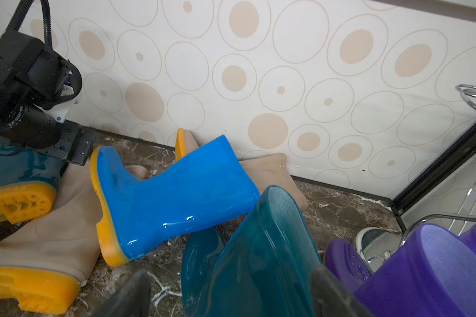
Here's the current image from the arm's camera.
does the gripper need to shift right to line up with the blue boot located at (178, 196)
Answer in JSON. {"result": false}
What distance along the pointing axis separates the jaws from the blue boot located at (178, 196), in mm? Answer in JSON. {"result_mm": 252}
